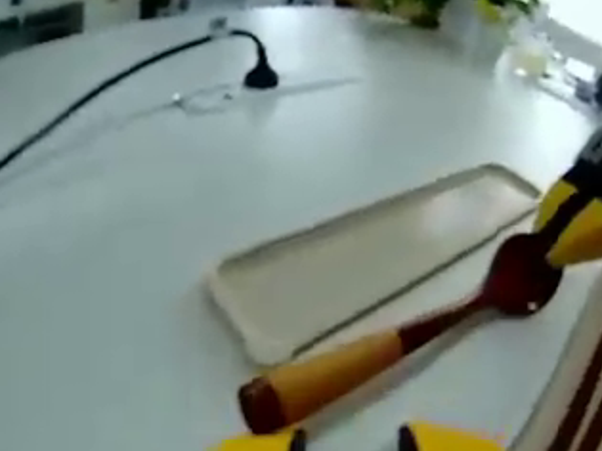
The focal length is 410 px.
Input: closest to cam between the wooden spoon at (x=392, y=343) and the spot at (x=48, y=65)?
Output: The wooden spoon at (x=392, y=343) is closer to the camera.
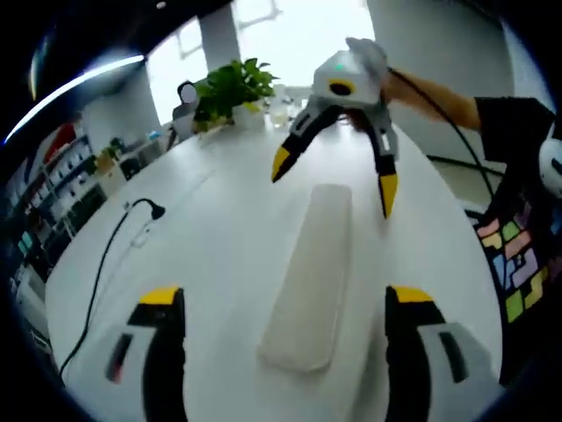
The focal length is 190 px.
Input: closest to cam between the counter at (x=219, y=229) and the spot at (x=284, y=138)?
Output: The counter at (x=219, y=229) is closer to the camera.
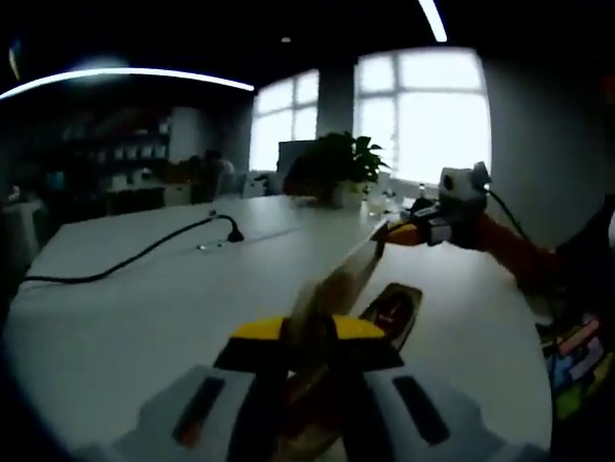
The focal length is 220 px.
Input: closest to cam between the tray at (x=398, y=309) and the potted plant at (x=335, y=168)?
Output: The tray is closer to the camera.
